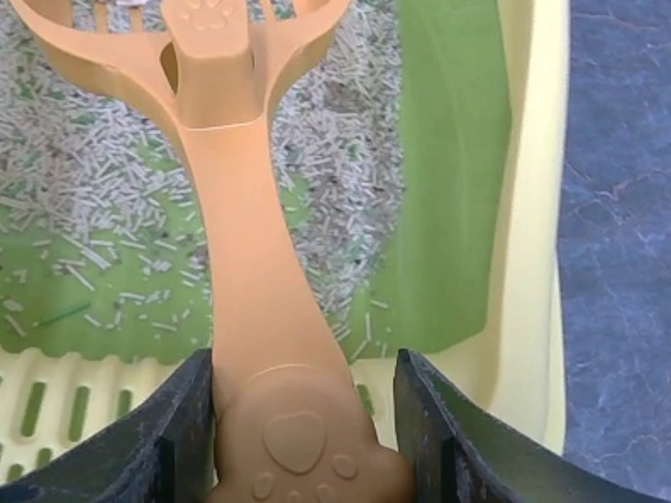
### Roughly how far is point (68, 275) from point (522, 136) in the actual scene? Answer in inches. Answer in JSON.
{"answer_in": 7.3}

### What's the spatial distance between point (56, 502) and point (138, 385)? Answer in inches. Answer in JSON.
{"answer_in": 4.7}

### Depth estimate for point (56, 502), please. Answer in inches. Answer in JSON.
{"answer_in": 2.7}

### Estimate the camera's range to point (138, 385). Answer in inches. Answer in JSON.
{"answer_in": 7.3}

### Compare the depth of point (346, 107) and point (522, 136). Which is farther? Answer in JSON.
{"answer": "point (346, 107)"}

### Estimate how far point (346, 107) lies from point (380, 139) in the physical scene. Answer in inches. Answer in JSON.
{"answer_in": 0.9}

